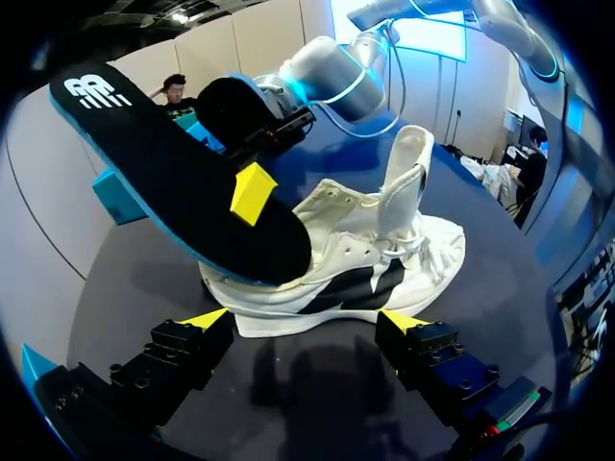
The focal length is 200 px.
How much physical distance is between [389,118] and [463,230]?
0.612 metres

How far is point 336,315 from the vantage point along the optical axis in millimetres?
182

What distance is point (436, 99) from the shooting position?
4.861 feet

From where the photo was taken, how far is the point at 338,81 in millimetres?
206

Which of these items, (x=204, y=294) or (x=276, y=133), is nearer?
(x=276, y=133)

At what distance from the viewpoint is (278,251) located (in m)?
0.148

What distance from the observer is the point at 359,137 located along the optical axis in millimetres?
519

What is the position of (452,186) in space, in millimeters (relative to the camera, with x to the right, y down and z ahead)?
(312, -103, 342)

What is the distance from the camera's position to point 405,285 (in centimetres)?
17.0

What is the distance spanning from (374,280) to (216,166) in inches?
5.90

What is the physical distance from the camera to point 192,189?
9.8 cm

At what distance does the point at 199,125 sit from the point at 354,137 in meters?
0.406

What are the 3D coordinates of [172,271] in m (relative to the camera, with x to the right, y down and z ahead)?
(-0.204, 0.055, 0.260)

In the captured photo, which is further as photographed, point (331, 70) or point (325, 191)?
point (331, 70)

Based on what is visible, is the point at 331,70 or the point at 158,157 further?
the point at 331,70

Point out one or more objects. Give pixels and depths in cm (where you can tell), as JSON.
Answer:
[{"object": "tongue", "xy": [404, 178]}, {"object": "shoe", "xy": [384, 254], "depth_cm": 15.8}, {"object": "insole", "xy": [173, 159], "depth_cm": 8.7}]

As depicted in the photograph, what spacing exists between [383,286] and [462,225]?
0.758 ft

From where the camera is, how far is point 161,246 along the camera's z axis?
298 millimetres
